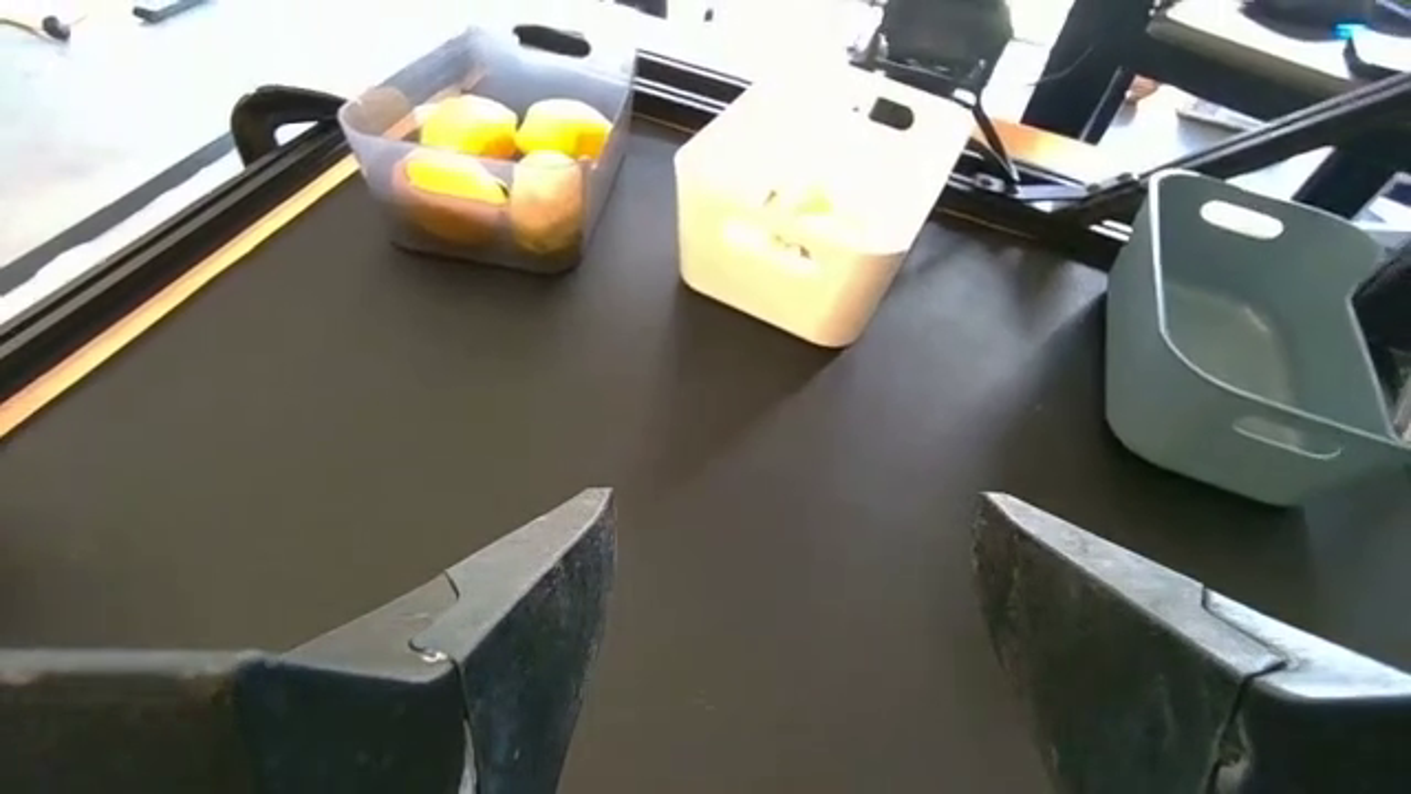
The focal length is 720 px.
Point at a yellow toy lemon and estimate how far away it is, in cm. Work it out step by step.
Position in the image: (565, 129)
Opposite edges: (522, 123), (607, 132)
Apparent span = √((607 − 522)² + (132 − 123)²) = 85 px
True span ≈ 5.8 cm
Distance = focal length × true span ÷ apparent span = 720 × 5.8 ÷ 85 = 49.1 cm
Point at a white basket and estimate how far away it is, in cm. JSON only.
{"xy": [796, 151], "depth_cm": 50.0}
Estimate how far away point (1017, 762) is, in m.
0.291
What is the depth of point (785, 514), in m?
0.352
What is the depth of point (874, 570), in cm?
33.9
